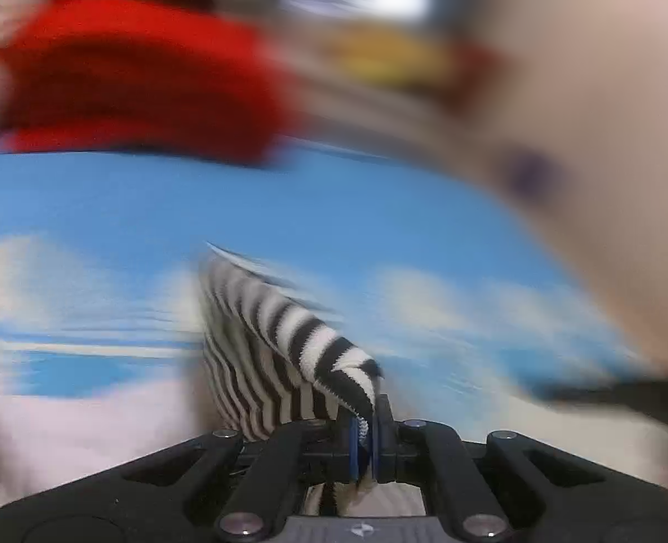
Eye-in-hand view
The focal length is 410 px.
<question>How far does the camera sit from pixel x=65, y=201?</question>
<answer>around 46.3 centimeters</answer>
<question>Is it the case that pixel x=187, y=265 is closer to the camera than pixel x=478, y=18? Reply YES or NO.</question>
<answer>YES</answer>
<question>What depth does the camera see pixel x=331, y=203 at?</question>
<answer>around 75.5 centimeters</answer>
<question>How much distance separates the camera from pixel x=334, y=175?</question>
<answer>around 87.1 centimeters</answer>
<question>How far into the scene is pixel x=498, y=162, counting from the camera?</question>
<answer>around 156.4 centimeters</answer>
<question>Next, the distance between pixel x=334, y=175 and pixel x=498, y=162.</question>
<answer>around 99.4 centimeters</answer>
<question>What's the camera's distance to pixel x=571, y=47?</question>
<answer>around 130.1 centimeters</answer>
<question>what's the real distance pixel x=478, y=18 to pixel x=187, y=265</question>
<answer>around 209.6 centimeters</answer>
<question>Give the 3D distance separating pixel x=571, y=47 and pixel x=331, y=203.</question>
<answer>around 136.3 centimeters</answer>
